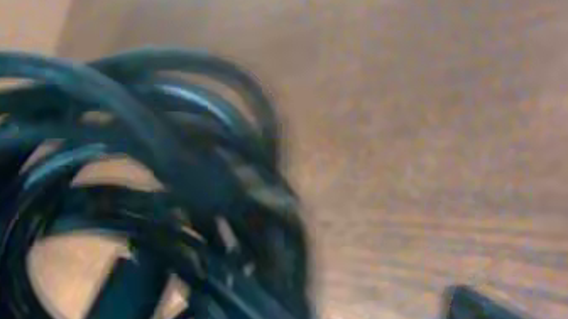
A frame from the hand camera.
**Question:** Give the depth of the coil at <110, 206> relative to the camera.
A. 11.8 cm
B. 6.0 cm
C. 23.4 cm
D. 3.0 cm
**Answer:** A

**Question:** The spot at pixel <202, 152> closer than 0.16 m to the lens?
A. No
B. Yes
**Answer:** B

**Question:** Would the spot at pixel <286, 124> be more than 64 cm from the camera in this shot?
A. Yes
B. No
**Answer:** B

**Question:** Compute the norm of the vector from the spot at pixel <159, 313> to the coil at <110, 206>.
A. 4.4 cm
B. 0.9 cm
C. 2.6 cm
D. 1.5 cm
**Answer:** C

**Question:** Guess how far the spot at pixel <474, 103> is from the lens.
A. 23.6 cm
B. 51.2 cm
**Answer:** A

